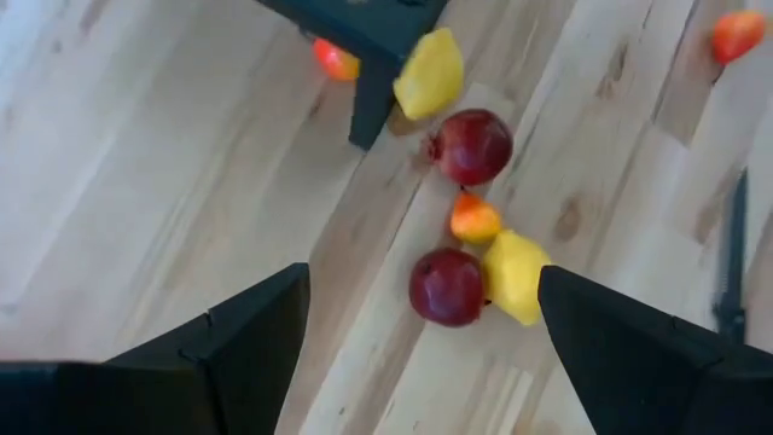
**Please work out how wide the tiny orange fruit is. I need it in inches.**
1.2 inches

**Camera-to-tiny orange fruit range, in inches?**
9.7 inches

